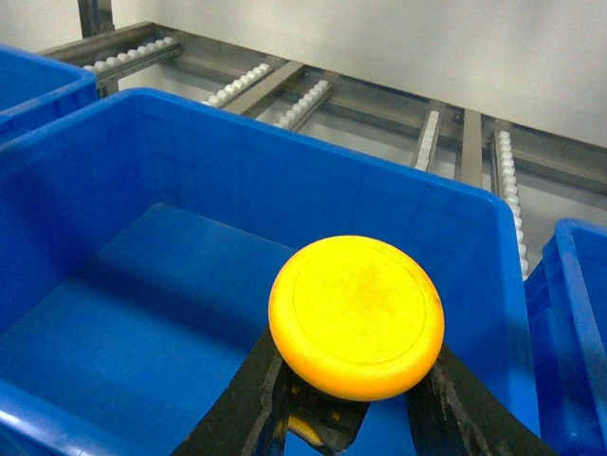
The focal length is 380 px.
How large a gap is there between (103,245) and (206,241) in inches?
4.70

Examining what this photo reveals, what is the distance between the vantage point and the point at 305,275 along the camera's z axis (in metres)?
0.078

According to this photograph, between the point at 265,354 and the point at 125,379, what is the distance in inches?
13.36

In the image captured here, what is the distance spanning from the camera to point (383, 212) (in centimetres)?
40.8

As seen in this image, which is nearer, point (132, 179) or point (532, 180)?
point (132, 179)

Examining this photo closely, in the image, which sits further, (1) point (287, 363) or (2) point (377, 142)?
(2) point (377, 142)

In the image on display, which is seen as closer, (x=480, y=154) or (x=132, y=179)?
(x=132, y=179)

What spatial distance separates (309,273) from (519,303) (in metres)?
0.249

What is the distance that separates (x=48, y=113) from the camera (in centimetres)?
39.0

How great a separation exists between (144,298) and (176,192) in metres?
0.151

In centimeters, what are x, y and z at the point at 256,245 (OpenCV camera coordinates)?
(-6.7, 1.1, 49.1)

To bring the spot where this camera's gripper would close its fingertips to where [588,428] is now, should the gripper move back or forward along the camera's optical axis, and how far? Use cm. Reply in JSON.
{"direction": "forward", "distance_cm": 12.2}

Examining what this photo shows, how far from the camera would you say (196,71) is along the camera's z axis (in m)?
1.067

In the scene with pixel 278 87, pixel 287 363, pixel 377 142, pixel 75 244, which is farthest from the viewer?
pixel 377 142

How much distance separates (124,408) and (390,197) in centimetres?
32.0

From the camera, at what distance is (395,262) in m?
0.083

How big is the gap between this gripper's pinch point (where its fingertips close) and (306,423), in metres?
0.027

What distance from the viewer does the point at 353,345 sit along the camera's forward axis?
0.068 m

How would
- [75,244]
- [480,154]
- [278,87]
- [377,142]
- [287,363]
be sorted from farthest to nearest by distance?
[377,142], [278,87], [480,154], [75,244], [287,363]

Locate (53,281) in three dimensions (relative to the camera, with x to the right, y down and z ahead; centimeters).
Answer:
(-27.1, 4.7, 40.2)

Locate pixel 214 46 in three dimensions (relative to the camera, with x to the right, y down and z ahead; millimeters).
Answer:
(-258, -527, 1041)

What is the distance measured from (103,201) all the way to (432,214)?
1.190 feet

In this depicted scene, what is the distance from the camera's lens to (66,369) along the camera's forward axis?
35.2 cm

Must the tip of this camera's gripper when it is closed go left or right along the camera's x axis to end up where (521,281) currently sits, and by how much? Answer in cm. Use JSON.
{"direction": "right", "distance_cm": 15.3}

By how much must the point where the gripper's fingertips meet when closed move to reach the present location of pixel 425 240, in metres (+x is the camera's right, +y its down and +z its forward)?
(0.118, -0.019, 0.312)

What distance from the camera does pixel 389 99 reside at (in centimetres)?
97.3

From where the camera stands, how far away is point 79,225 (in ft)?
1.342
